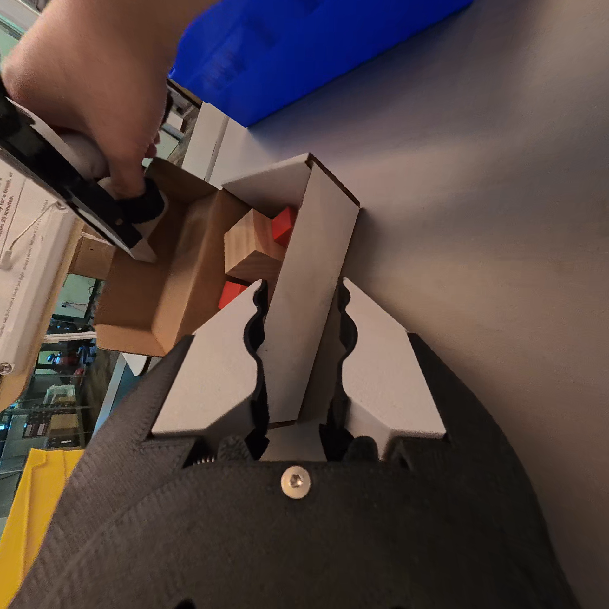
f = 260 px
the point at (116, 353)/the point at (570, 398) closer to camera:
The point at (570, 398).
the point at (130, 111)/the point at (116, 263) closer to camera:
The point at (130, 111).
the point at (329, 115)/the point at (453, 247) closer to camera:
The point at (453, 247).
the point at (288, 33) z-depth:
19 cm.
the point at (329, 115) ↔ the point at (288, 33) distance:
6 cm.
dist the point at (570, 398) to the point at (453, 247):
7 cm.
